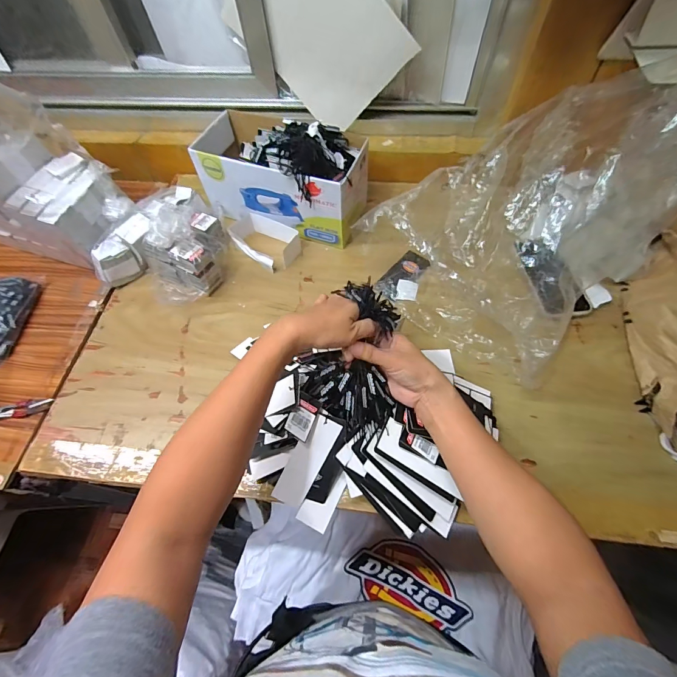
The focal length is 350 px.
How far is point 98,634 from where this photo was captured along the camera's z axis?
0.676 ft

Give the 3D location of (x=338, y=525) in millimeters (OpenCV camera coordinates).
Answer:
(-1, 347, 657)

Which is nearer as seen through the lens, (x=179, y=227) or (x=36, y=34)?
(x=179, y=227)

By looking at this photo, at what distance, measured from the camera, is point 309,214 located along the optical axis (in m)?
0.59

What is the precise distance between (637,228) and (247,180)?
1.943ft

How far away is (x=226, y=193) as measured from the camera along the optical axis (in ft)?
2.08

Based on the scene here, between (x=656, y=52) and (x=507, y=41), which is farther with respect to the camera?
(x=507, y=41)

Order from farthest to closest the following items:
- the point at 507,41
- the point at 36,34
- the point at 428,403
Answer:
the point at 36,34 → the point at 507,41 → the point at 428,403

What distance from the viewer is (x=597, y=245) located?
20.72 inches

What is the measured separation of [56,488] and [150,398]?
22.2 cm

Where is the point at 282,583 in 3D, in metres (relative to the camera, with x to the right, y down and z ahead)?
(-0.097, 0.424, 0.613)

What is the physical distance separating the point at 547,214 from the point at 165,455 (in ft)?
1.48

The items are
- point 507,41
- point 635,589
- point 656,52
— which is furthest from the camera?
point 635,589

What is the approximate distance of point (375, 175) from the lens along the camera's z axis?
27.65 inches

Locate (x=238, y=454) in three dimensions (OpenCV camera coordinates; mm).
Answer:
(-86, 100, 304)

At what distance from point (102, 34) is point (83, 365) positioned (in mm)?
601

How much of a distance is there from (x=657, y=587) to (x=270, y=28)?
4.480ft

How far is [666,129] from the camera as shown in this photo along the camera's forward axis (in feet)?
1.38

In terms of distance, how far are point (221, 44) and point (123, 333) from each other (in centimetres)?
54.7

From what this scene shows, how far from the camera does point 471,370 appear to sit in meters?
0.51

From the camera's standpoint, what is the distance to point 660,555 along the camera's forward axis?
79.3 cm

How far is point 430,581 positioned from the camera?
2.106 feet

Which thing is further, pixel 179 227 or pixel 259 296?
pixel 259 296
